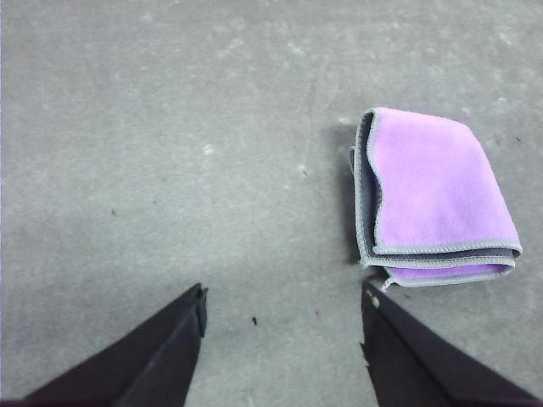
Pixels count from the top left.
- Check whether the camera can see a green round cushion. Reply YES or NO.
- NO
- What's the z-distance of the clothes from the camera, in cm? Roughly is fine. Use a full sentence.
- The distance from the camera to the clothes comes out to 31 centimeters.
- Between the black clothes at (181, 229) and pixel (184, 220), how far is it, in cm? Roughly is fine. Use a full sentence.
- I don't see the black clothes anywhere in the frame.
